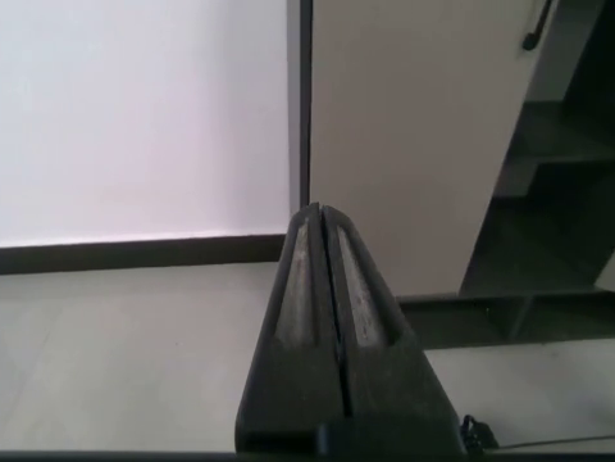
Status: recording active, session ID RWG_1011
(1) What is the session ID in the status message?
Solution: The session ID is RWG_1011.
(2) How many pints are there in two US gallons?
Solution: 16 pints
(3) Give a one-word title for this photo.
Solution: Gripper
(4) The spot at pixel (529, 57) — depth? Use mm. Roughly is fine.
Solution: Judging by eye, the spot at pixel (529, 57) is 331 millimeters from the camera.
(5) Compute the depth of the floor @ (71, 359) in camera coordinates. Use mm. Roughly is fine.
Solution: Seen from the camera, the floor @ (71, 359) lies at a depth of 524 millimeters.
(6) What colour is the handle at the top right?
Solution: The handle is black.
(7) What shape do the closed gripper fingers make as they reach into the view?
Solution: They make a wedge that narrows towards the tip.
